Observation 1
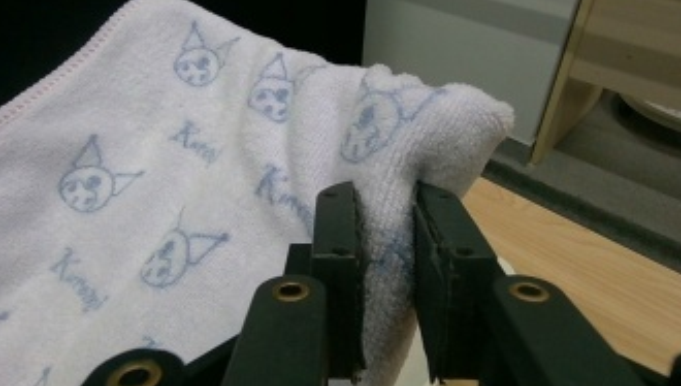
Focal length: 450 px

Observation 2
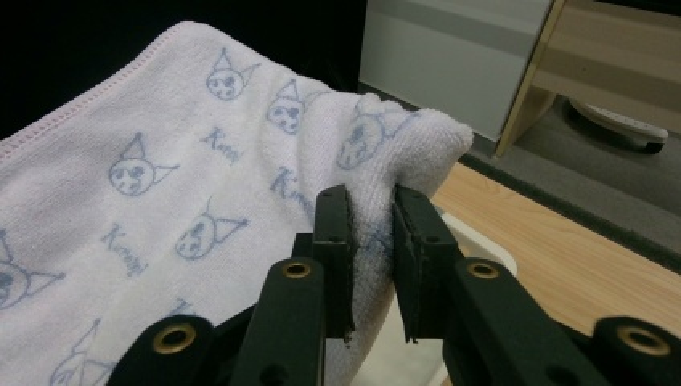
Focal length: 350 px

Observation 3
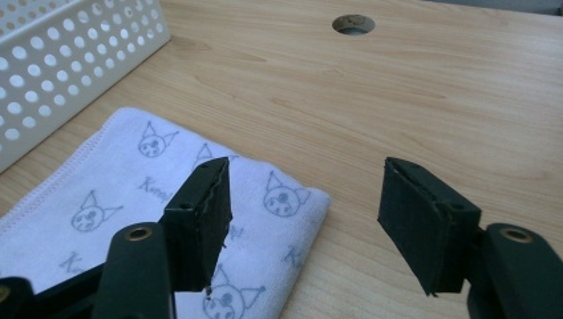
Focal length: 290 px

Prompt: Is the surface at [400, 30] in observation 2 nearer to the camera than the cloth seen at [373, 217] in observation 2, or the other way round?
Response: the cloth seen at [373, 217] in observation 2

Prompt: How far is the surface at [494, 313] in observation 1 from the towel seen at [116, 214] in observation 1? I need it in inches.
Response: 4.6 in

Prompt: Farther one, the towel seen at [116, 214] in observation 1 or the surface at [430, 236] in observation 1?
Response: the towel seen at [116, 214] in observation 1

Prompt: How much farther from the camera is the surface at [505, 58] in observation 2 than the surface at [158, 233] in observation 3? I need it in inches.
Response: 44.6 in

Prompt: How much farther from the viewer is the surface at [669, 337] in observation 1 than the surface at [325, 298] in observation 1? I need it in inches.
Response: 10.9 in

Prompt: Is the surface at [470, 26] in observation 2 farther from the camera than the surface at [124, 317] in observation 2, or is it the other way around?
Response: the surface at [470, 26] in observation 2

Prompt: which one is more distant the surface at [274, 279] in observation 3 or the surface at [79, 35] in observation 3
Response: the surface at [79, 35] in observation 3

